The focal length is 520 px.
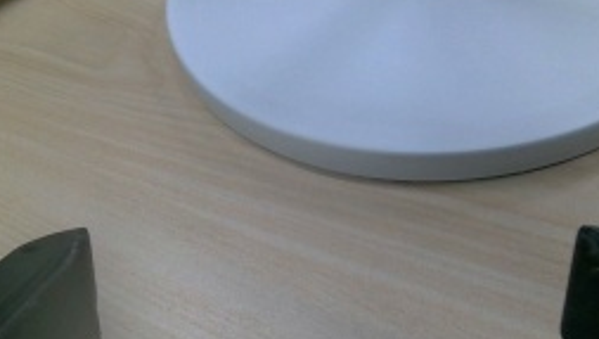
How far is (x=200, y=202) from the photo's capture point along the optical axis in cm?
16.5

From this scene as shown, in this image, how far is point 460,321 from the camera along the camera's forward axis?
0.131 meters

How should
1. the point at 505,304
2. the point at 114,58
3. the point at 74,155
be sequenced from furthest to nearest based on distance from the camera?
the point at 114,58 > the point at 74,155 > the point at 505,304

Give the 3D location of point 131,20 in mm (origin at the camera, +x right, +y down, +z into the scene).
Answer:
(-76, -67, 235)

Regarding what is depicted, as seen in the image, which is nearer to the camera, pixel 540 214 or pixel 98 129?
pixel 540 214

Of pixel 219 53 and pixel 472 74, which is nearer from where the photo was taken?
pixel 472 74

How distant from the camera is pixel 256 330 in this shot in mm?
135

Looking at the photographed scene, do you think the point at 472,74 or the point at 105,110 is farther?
the point at 105,110

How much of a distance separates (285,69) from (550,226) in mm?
98

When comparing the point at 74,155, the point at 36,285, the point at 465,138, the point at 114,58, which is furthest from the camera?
the point at 114,58

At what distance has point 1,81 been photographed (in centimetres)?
22.0

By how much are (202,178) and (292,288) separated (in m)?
0.051

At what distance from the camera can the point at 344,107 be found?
0.552 ft

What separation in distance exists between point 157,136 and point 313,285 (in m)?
0.084

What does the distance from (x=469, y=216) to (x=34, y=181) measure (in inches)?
5.79

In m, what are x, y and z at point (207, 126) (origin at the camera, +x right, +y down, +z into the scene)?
(-0.033, -0.015, 0.186)

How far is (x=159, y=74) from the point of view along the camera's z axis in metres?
0.208

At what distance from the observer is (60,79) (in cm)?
21.5

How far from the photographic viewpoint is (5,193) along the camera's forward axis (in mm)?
179

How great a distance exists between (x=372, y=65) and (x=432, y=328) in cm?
9.1

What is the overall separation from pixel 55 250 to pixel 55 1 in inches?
8.49

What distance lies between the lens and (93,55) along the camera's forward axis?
8.75 inches

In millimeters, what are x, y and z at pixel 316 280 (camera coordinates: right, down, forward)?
(5, 31, 143)
